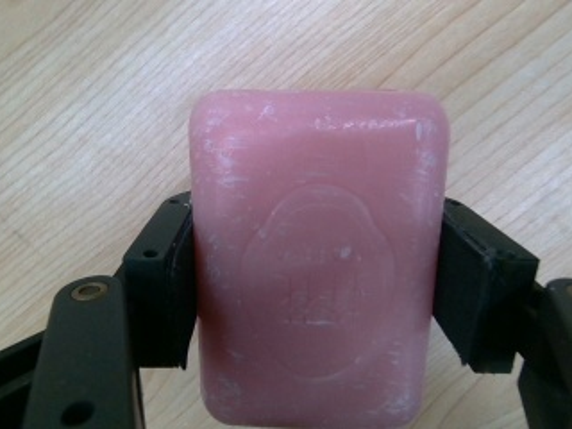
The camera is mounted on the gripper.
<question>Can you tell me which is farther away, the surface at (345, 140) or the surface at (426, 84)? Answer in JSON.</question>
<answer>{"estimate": "surface at (426, 84)"}</answer>
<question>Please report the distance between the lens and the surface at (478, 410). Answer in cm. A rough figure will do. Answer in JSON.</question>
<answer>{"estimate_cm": 16}</answer>
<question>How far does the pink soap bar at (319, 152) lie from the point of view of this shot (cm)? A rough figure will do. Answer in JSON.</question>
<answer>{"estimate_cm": 7}</answer>
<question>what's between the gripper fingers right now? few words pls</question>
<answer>A pink bar of soap</answer>
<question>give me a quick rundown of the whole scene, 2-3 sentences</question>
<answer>A pink, rounded rectangular bar of soap sits between two black gripper fingers, one on each side. The soap has a faint embossed emblem on its face and some whitish scuffs near the edges. Behind it is a light wood-grain surface with nothing else on it.</answer>
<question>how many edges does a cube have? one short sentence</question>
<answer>A cube has 12 edges.</answer>
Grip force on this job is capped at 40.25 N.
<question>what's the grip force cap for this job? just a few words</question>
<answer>40.25 N</answer>
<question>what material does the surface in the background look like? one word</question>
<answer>Wood</answer>
